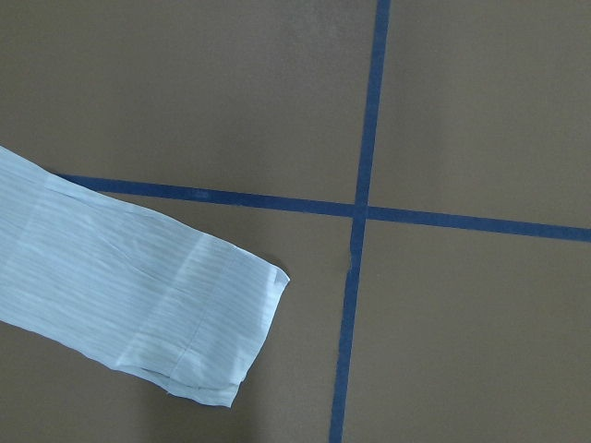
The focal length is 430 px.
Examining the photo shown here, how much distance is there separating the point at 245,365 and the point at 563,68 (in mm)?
331

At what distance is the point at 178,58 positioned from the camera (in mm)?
323

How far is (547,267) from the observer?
32.5cm

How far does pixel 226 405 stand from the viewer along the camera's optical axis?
327 millimetres

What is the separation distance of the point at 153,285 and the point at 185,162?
96 millimetres

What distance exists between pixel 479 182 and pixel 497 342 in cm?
12.3

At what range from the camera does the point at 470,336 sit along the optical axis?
1.068ft

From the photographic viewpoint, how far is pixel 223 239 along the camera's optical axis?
0.326 metres

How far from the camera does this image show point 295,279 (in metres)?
0.326

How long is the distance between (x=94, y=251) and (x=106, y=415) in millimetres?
127

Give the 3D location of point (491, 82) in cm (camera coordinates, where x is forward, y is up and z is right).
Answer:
(32.2, 10.4, 14.7)

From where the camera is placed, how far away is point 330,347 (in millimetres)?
326

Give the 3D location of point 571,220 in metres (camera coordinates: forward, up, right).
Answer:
(0.324, 0.000, 0.209)

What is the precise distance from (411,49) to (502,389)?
0.269 meters

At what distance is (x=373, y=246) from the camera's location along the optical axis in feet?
1.066

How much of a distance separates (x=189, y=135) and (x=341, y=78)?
122 mm

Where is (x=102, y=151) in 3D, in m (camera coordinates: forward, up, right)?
(0.325, 0.052, -0.147)

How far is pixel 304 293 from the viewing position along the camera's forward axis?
0.326m
